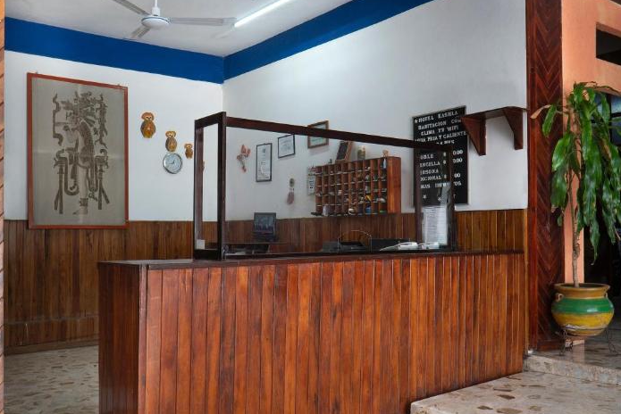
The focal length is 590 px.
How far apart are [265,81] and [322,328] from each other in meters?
4.38

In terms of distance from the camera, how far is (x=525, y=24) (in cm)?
447

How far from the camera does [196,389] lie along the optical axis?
2.63 metres

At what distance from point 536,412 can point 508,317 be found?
40.0 inches

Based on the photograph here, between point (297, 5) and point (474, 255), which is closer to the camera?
point (474, 255)

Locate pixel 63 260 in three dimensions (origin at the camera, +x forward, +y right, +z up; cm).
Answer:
(608, -261, -56)

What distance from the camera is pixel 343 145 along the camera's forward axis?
12.8ft

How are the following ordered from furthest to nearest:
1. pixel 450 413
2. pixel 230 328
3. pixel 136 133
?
pixel 136 133, pixel 450 413, pixel 230 328

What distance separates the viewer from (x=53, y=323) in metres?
5.97

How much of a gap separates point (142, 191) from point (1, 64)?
15.2ft

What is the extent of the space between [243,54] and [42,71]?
2.35 m

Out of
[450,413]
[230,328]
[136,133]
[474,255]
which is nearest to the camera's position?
[230,328]

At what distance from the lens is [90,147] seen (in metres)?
6.28

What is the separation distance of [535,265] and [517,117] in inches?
43.8

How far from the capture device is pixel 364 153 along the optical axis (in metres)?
4.19

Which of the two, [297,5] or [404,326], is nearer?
[404,326]

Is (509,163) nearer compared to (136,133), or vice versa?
(509,163)

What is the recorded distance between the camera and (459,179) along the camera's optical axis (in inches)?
192

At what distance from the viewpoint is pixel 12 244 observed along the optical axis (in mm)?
5777

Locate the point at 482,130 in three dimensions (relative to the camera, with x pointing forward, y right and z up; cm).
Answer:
(469, 134, 59)

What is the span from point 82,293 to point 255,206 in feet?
12.4

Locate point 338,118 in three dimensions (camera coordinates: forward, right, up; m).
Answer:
(6.01, 0.28, 0.90)

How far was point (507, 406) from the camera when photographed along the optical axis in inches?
136
